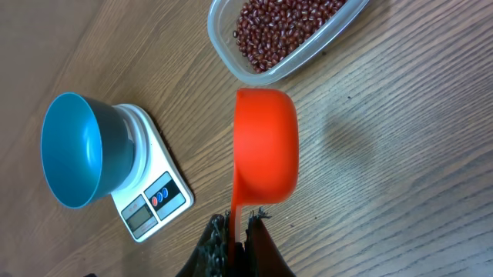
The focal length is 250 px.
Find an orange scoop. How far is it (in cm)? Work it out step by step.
Pixel: (266, 151)
Endpoints: (234, 164), (297, 167)
Apparent size = sqrt((297 - 234)**2 + (167 - 164)**2) = 63 px
True size ~ 2.4 cm
Depth = focal length * true size / apparent size = 250 * 2.4 / 63 = 9.5 cm
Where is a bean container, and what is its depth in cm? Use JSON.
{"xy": [319, 38], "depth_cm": 21.2}
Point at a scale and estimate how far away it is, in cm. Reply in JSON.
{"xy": [152, 196], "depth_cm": 39.0}
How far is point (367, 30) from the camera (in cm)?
25.8
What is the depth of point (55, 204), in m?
0.585
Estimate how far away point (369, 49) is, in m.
0.258
